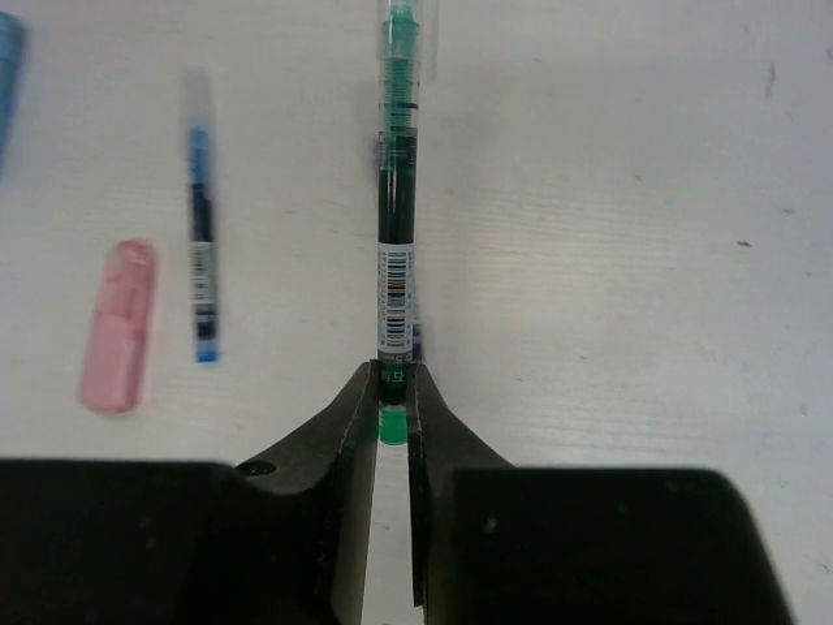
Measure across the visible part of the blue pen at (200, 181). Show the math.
True size ≈ 14.4 cm
Opposite edges: (195, 69), (208, 360)
Size in the image = √((208 - 195)² + (360 - 69)²) = 291 px
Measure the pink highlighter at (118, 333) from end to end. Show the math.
True size ≈ 8.6 cm
Opposite edges: (106, 413), (134, 240)
Size in the image = √((134 - 106)² + (413 - 240)²) = 175 px
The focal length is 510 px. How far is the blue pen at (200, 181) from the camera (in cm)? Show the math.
Distance from the camera = focal length × true size / size in the image = 510 × 14.4 / 291 = 25.2 cm
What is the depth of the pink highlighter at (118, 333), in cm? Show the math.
Distance from the camera = focal length × true size / size in the image = 510 × 8.6 / 175 = 25.1 cm
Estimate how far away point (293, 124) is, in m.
0.242
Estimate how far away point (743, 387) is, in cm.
21.4
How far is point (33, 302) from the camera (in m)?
0.265
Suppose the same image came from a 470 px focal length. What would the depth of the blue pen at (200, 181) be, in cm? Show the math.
Distance from the camera = focal length × true size / size in the image = 470 × 14.4 / 291 = 23.3 cm
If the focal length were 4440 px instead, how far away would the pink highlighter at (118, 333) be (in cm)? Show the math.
Distance from the camera = focal length × true size / size in the image = 4440 × 8.6 / 175 = 218.2 cm
